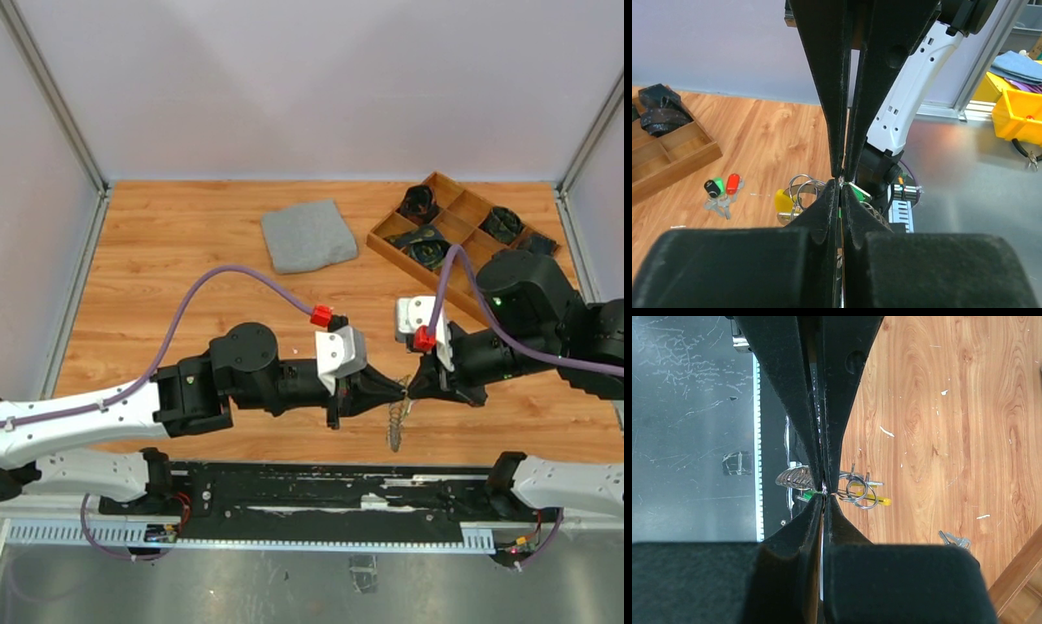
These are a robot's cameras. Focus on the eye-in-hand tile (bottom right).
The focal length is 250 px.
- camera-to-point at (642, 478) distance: 48.7 centimeters
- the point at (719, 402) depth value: 48.8 centimeters
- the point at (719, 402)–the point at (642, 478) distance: 21.4 centimeters
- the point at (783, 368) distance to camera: 9.2 centimeters
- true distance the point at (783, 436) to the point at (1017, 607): 55.4 centimeters
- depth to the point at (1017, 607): 47.1 centimeters
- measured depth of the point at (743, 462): 48.6 centimeters
